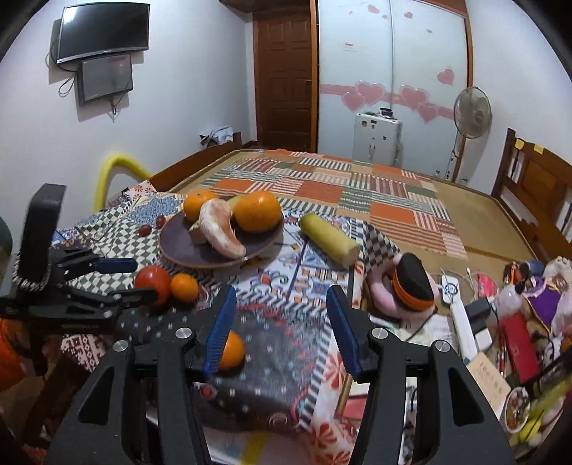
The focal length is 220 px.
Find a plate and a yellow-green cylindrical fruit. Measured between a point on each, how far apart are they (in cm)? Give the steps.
Plate: pixel (177, 246), depth ≈ 30.4 cm
Yellow-green cylindrical fruit: pixel (342, 249), depth ≈ 26.5 cm
Offset across the image ≈ 22.8 cm
Depth offset = 30.4 - 26.5 = 3.9 cm
Straight-line distance = √(offset across the image² + depth offset²) = √(22.8² + 3.9²) = 23.1 cm
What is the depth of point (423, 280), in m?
0.351
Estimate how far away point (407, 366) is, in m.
0.061
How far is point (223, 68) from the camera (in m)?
1.866
